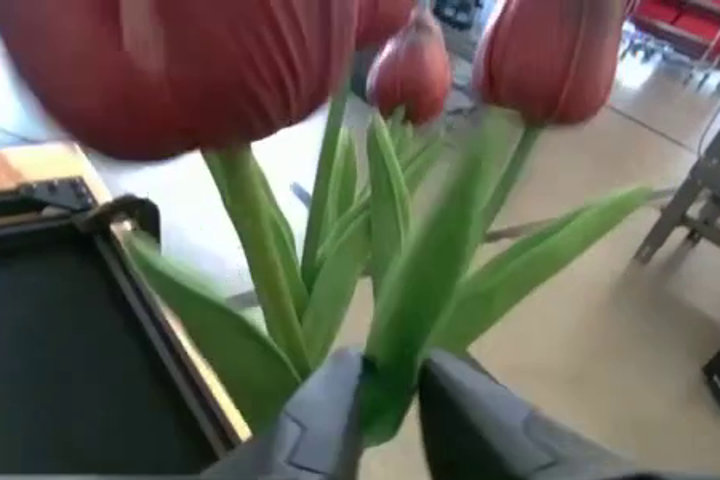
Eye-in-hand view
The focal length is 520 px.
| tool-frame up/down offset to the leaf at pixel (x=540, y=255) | 1.7 cm up. |
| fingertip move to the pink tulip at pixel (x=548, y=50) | 3.5 cm right, 6.4 cm up, 3.4 cm forward. |
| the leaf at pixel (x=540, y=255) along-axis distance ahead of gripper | 2.8 cm. |
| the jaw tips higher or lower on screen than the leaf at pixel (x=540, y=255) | Lower. |
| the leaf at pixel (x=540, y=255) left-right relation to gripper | Right. |
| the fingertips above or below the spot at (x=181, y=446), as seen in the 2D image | Above. |
